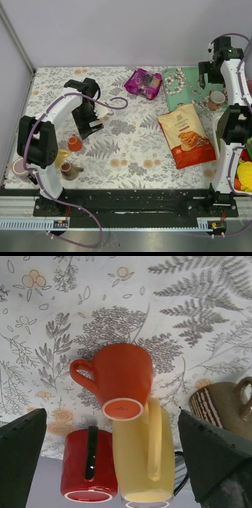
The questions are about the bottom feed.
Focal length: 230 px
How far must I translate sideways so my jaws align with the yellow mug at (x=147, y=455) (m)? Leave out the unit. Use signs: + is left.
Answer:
-0.039
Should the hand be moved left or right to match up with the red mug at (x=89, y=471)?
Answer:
left
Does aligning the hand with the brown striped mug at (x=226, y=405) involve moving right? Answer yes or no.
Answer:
yes
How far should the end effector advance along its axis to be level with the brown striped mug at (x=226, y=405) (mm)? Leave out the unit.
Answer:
56
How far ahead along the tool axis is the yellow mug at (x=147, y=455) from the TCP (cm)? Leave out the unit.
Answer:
1.7
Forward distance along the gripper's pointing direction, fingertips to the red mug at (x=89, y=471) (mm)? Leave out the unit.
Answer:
20
